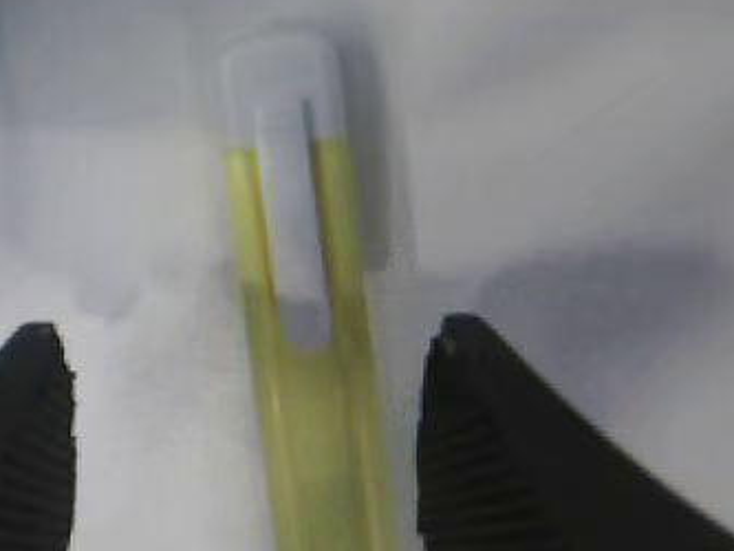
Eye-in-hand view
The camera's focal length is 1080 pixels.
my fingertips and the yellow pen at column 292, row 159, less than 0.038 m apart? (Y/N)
Y
